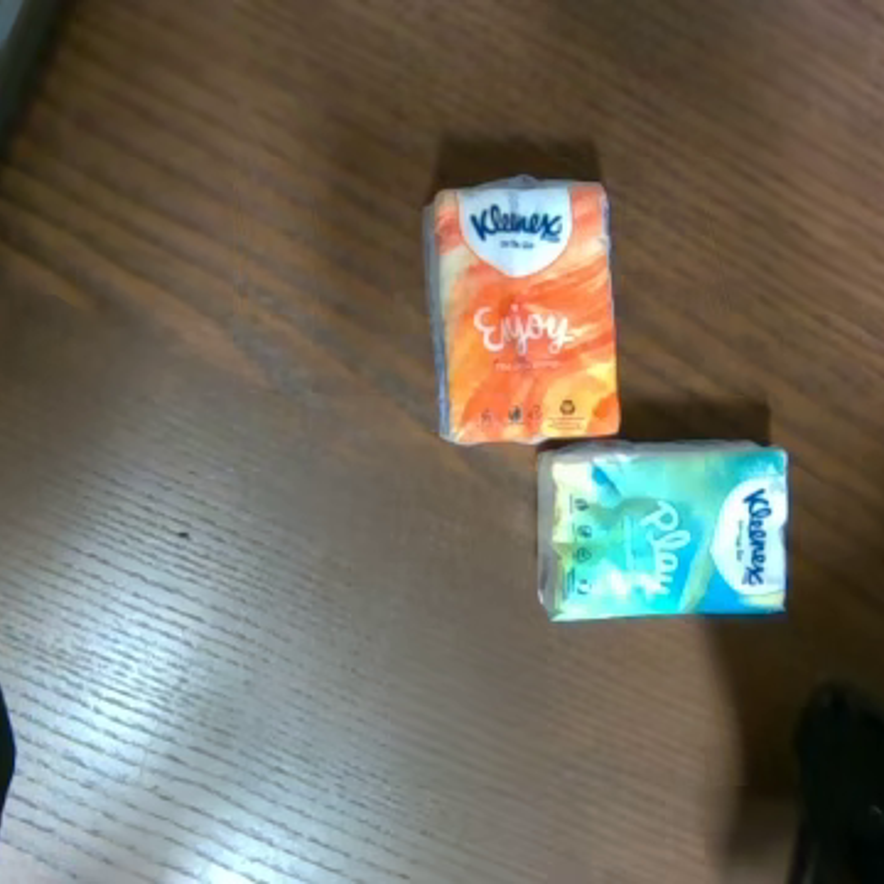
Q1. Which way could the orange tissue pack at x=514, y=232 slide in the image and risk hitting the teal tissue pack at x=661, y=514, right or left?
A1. Right.

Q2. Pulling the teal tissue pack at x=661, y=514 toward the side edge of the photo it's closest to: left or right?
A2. Right.

